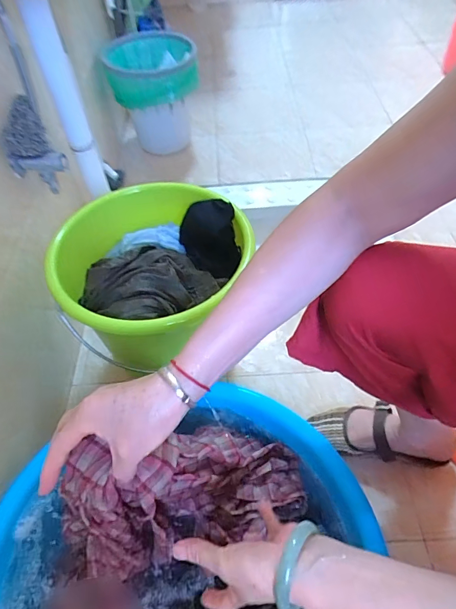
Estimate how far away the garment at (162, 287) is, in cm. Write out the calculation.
Endpoints: (85, 281), (227, 281)
True size ≈ 20.9 cm
Apparent size = 227 - 85 = 142 px
Focal length ≈ 390 px
Distance = focal length * true size / apparent size = 390 * 20.9 / 142 = 57.4 cm
